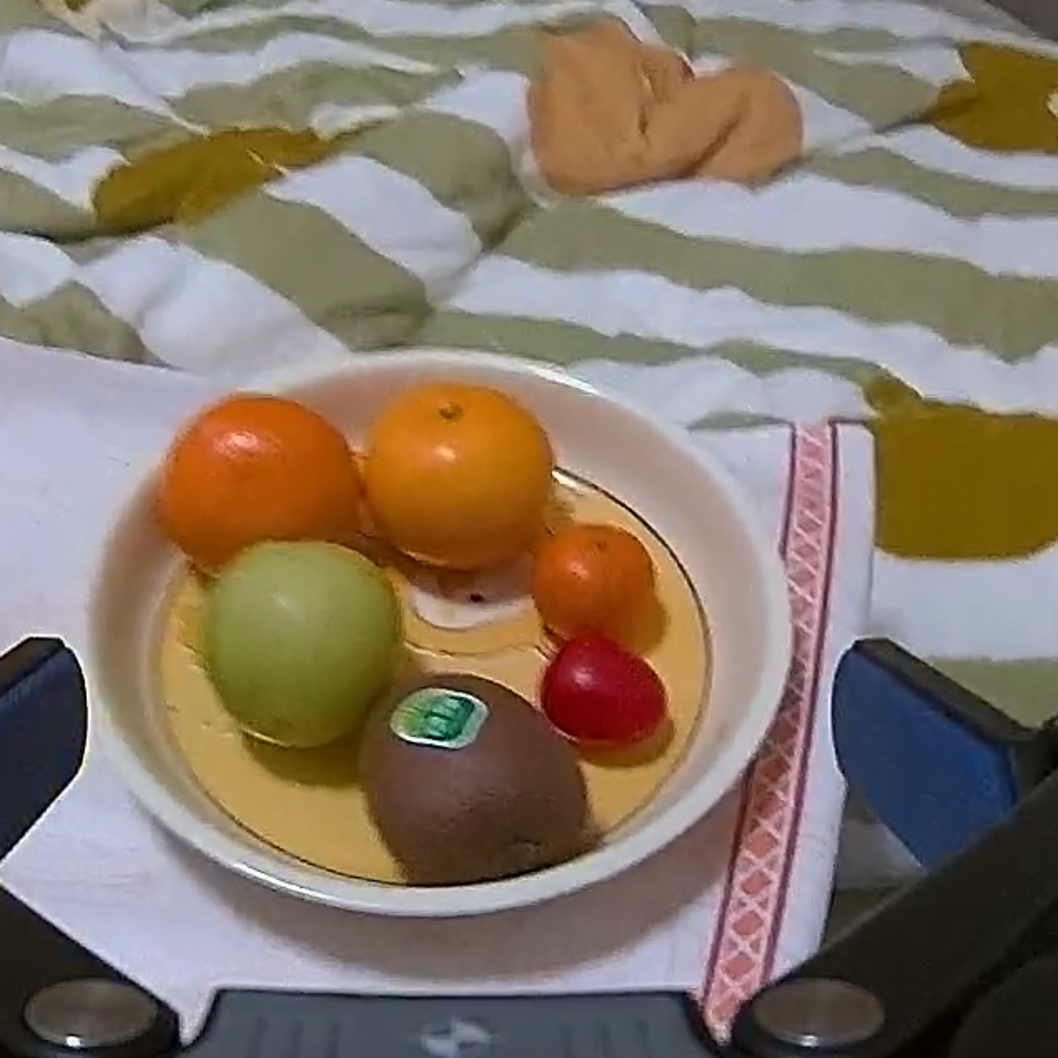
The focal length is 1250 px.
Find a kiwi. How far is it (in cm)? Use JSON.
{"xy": [476, 781], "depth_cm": 28.0}
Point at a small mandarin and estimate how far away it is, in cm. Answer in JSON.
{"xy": [593, 581], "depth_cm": 34.5}
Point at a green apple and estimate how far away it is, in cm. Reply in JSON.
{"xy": [301, 644], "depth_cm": 30.8}
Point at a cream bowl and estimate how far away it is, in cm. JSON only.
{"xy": [742, 536], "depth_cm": 35.7}
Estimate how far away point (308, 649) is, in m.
0.31
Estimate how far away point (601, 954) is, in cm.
28.6
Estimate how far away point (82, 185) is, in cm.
88.5
